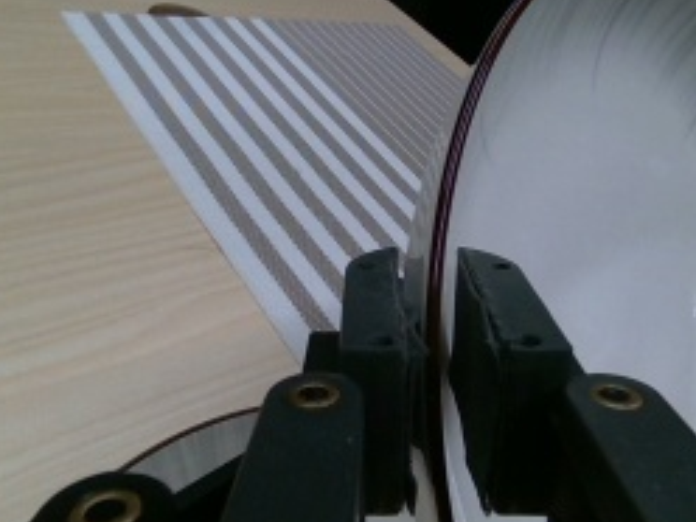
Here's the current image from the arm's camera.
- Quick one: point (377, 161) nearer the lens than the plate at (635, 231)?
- No
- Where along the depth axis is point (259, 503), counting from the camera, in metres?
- The depth is 0.054 m.
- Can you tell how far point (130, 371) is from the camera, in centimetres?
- Maybe 22.7 cm.
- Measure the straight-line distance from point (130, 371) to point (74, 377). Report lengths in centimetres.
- Just about 1.9 cm.
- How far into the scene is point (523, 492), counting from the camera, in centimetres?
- 7.5 cm, roughly.
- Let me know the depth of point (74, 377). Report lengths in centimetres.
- Maybe 21.8 cm.
